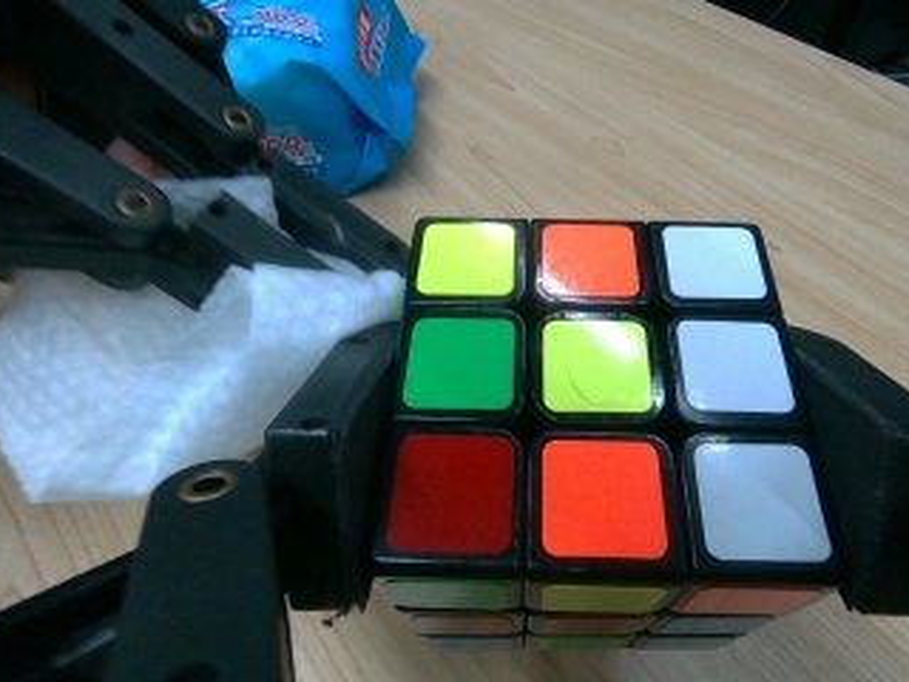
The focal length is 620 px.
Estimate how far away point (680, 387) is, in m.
0.086
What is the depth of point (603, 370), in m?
0.087
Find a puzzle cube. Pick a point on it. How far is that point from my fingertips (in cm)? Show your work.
Where the fingertips would meet: at (570, 376), depth ≈ 11.2 cm
Puzzle cube: at (589, 376), depth ≈ 8.7 cm
Ahead = object depth - fingertip depth = 8.7 - 11.2 = -2.5 cm
Right of the fingertips ≈ 0.1 cm
Down from the fingertips ≈ -0.1 cm
Distance = √(ahead² + right² + down²) = √((-2.5)² + 0.1² + (-0.1)²) = 2.5 cm
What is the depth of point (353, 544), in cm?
7.2
